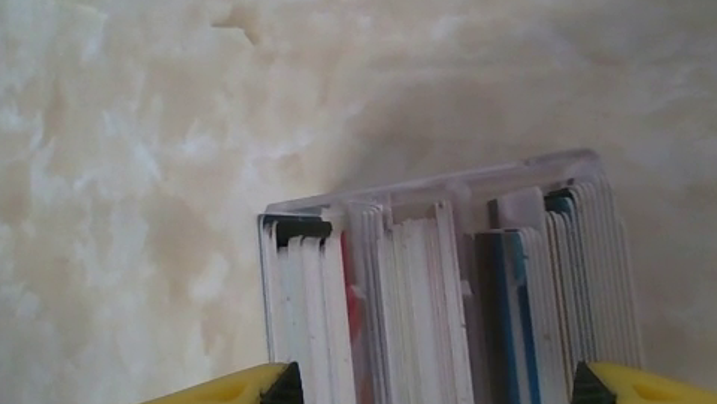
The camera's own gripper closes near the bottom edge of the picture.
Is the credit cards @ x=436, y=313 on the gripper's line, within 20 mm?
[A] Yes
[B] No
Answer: [A]
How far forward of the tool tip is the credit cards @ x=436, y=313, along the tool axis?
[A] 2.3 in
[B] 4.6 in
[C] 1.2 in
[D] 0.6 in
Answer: [C]
